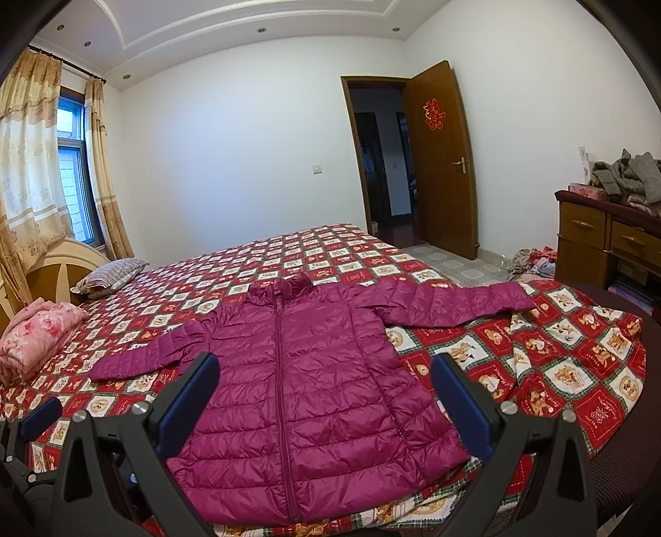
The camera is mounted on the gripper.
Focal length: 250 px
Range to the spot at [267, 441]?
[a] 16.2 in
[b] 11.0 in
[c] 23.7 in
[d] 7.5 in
[b]
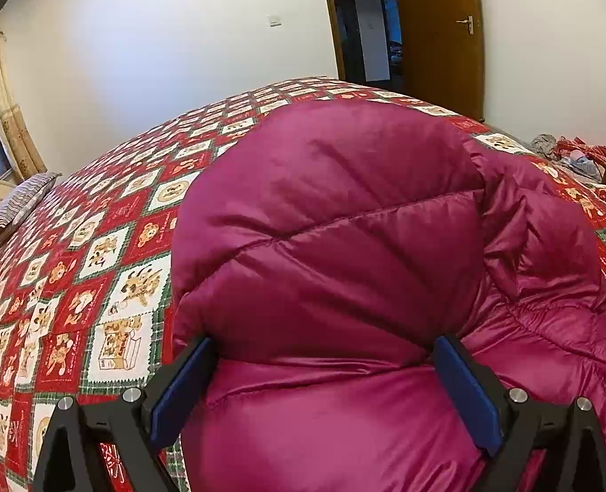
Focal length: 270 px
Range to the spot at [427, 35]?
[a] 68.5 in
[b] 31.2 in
[a]
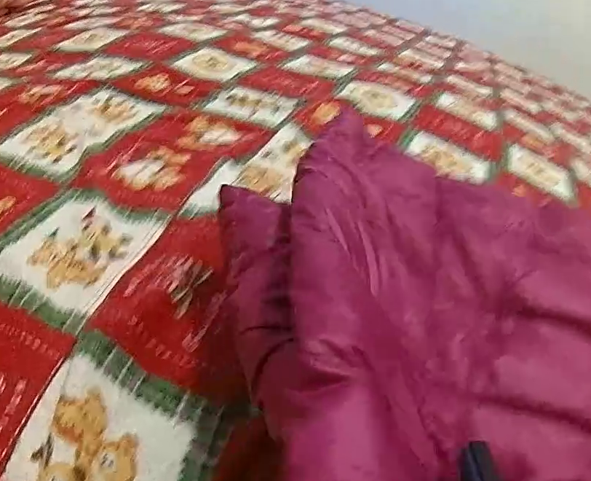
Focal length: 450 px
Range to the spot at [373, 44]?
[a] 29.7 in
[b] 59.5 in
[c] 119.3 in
[a]
